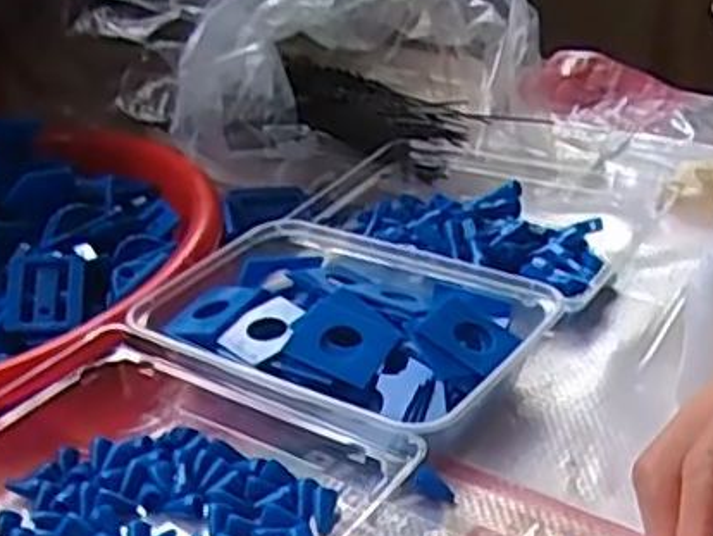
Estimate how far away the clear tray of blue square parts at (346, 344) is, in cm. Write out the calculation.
Endpoints: (131, 325), (561, 300)
Physical size ≈ 18.8 cm
Size in the image = √((561 − 131)² + (325 − 300)²) = 431 px
Focal length ≈ 980 px
Depth = focal length × physical size / size in the image = 980 × 18.8 / 431 = 42.7 cm
